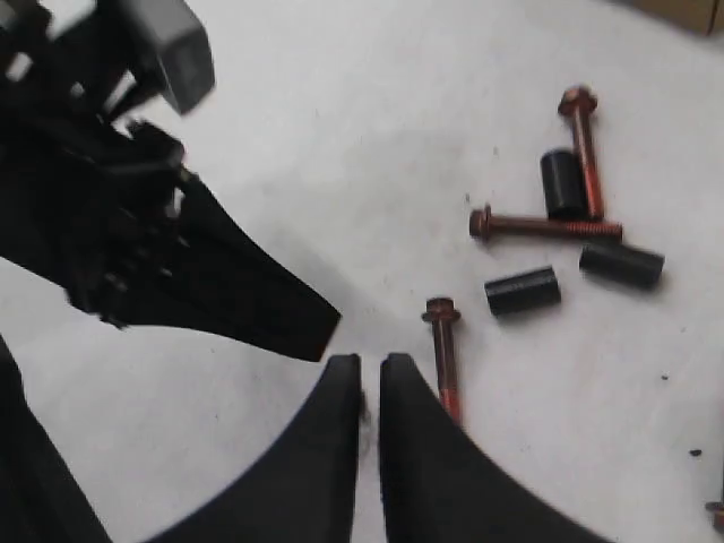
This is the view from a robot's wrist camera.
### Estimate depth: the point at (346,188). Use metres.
About 0.358 m.

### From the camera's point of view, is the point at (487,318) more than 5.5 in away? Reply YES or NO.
YES

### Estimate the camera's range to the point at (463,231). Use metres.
It's 0.315 m away.

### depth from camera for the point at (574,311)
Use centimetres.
Close to 27.6 cm.

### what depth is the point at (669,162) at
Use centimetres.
28.8 cm or so.

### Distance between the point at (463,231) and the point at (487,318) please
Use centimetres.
My estimate is 5.3 cm.

